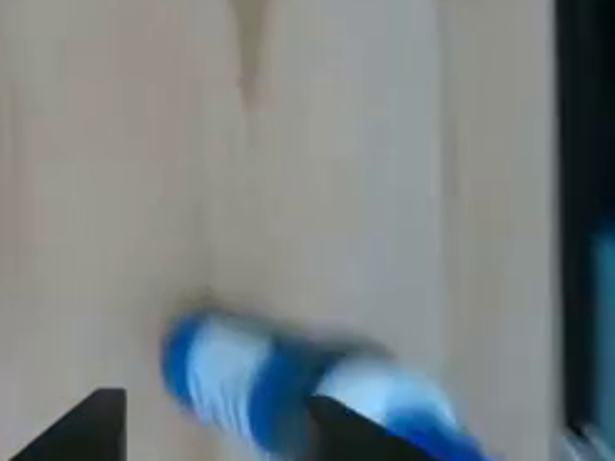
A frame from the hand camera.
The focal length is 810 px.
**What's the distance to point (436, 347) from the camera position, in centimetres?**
~28.8 centimetres

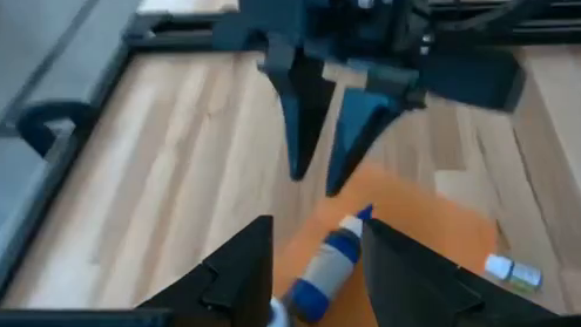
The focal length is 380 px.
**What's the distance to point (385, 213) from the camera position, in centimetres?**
~36.9 centimetres

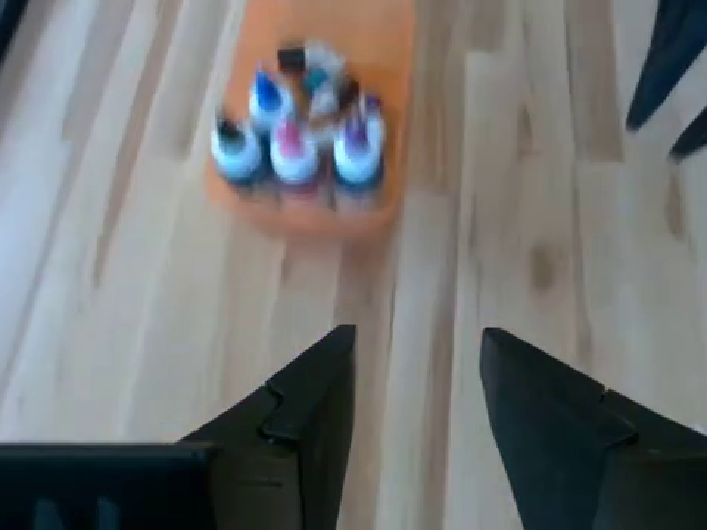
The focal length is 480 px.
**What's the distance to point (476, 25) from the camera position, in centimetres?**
~42.5 centimetres

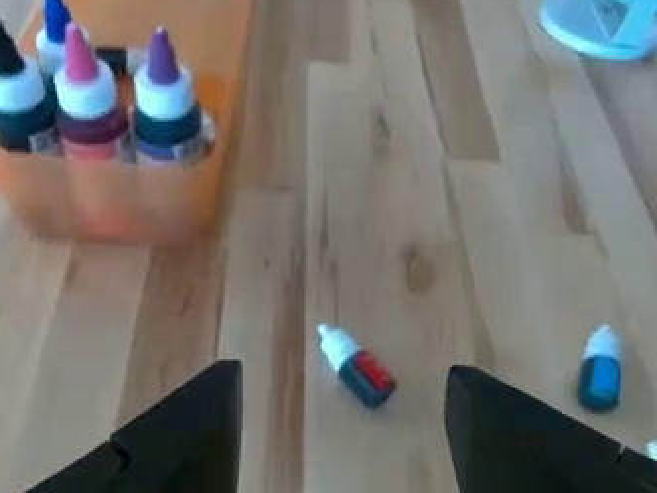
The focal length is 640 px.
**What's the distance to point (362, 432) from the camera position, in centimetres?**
~30.2 centimetres

